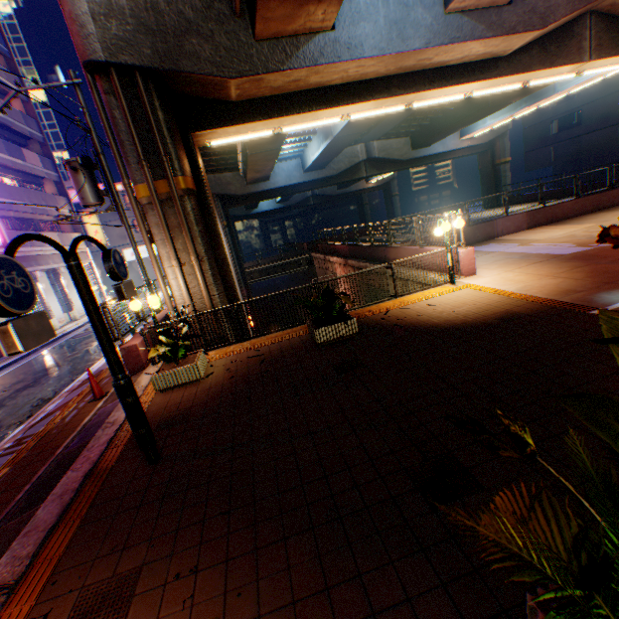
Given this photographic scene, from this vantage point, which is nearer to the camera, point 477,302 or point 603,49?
point 477,302

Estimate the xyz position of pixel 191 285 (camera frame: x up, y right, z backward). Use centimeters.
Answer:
(72, -358, -964)

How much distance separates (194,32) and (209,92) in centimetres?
135

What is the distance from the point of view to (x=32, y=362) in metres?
15.3

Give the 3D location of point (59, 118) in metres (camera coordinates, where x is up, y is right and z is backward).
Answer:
(34.66, -45.47, -57.81)

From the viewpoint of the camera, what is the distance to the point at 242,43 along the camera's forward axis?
8.05m

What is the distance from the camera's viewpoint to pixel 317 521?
324cm

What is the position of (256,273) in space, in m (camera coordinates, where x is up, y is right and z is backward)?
(4.02, -5.91, -35.73)

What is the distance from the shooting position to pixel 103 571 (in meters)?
3.25

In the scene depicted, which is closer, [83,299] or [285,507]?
[285,507]

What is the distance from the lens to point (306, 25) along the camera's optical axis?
26.4 ft

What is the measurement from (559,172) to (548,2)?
44.6 m

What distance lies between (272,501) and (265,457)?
77cm

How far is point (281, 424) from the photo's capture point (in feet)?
16.4

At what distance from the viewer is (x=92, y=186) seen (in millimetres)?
11846

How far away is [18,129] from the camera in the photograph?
23760 mm

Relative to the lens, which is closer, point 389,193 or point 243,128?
point 243,128

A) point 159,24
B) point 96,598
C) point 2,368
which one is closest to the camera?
point 96,598

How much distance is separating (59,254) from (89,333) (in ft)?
33.1

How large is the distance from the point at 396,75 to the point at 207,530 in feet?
41.7

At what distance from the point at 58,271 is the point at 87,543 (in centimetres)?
2708

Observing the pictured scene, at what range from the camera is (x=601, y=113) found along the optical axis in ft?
109

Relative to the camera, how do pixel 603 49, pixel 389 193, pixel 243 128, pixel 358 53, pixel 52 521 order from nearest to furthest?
pixel 52 521 → pixel 358 53 → pixel 243 128 → pixel 603 49 → pixel 389 193
